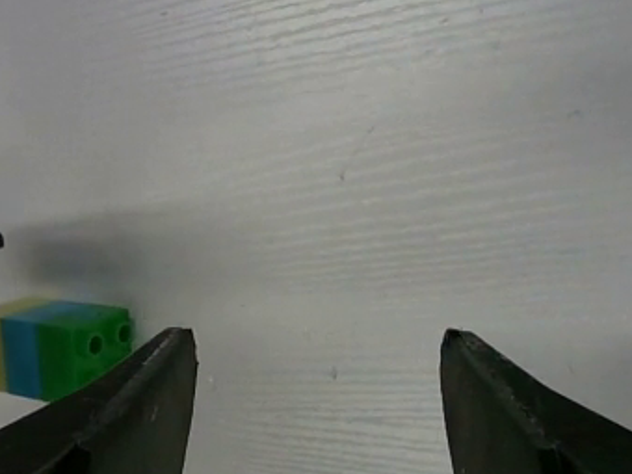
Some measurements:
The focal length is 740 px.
If the image were cropped to keep only x < width / 2, would the green brick at pixel column 84, row 342 be cut out? -> no
If the green brick at pixel column 84, row 342 were removed, would the number of items to the left of the gripper, from the camera's view, go down? -> yes
